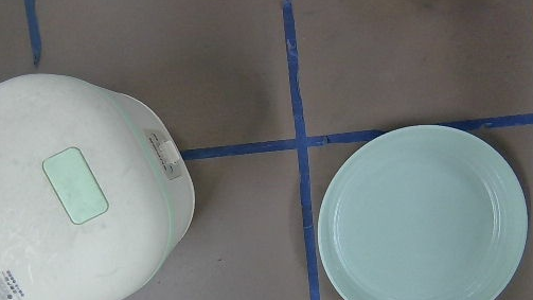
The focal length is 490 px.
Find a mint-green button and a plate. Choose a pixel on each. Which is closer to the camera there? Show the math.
Mint-green button: pixel (76, 188), depth: about 30.6 cm
Plate: pixel (423, 218), depth: about 48.6 cm
Comparison: 30.6 < 48.6
Closer: mint-green button
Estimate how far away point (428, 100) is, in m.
0.475
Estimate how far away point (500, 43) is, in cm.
46.5
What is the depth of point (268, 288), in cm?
50.8
